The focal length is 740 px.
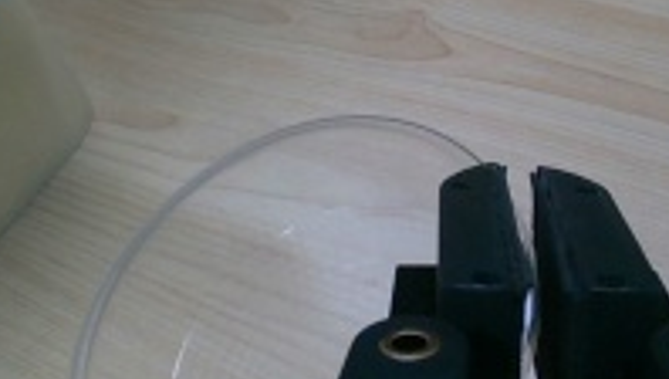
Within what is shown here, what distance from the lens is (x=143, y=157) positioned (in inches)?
10.36

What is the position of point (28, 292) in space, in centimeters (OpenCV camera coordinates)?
(-9.2, 3.1, 24.1)

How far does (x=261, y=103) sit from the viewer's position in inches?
10.45

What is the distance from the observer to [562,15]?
0.258m

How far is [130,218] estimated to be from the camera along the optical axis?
0.249 metres

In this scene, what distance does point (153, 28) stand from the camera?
0.301m

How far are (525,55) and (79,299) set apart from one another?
16.4 centimetres

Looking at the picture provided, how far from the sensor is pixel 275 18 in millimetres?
290

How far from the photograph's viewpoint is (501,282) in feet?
0.253

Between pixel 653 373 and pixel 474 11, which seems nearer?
pixel 653 373

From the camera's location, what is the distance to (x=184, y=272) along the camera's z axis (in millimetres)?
232

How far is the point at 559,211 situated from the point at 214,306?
5.84 inches

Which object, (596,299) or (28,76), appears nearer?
(596,299)

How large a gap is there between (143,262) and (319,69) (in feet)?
0.294

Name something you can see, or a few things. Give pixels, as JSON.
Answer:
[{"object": "clear bowl", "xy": [248, 333]}]

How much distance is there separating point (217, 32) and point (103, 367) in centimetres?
13.3

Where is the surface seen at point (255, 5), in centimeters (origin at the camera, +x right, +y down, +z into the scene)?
(-3.0, -7.3, 29.6)

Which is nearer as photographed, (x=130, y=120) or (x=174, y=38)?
(x=130, y=120)
